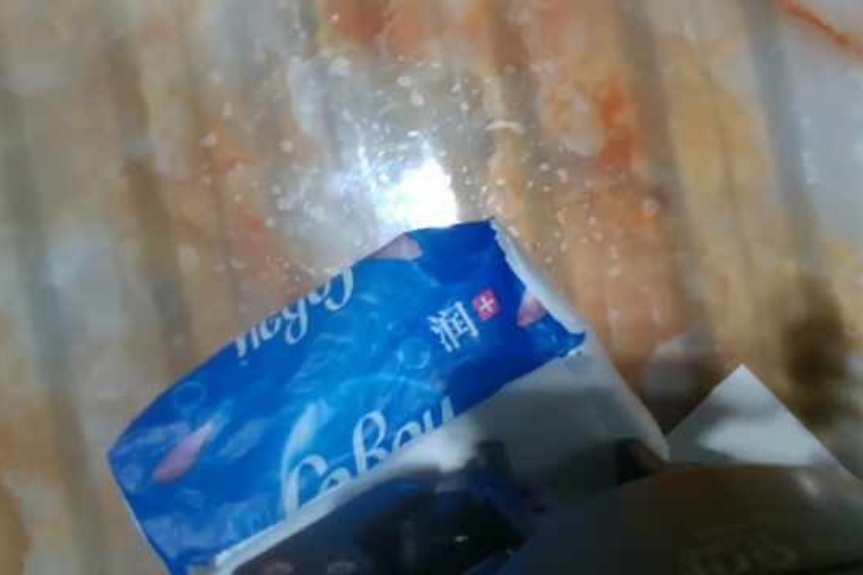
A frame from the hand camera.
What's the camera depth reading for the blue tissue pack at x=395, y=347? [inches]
8.9 inches
